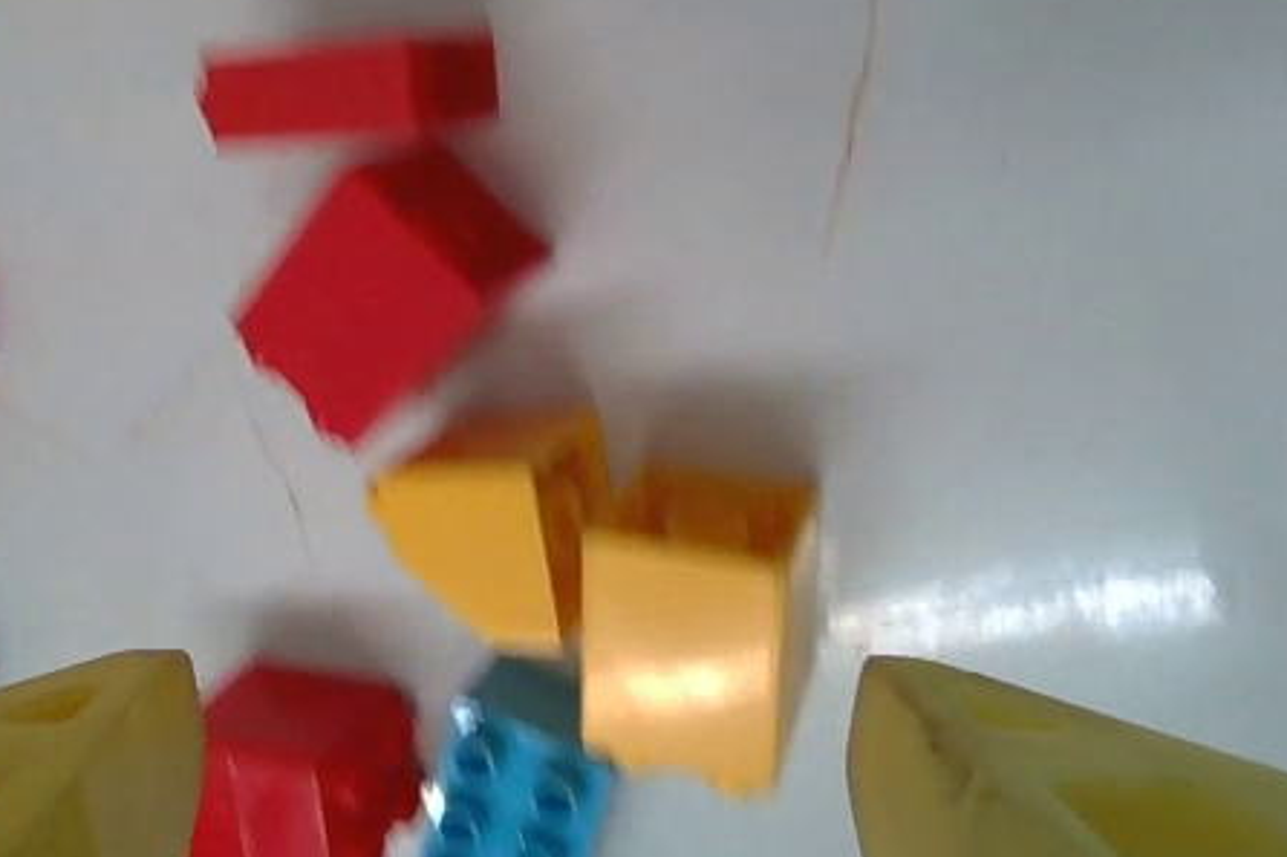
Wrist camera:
If someone slid the red lego at (405, 261) over to the light blue lego at (526, 794), would it travel up or down in the frame?
down

To reach the red lego at (405, 261), which way would the small yellow plastic cube brick at (699, 575) need to slide across the image, right or left?
left

Quick check: is the red lego at (405, 261) narrow enough for fingers that open to 2 cm? (Y/N)
N

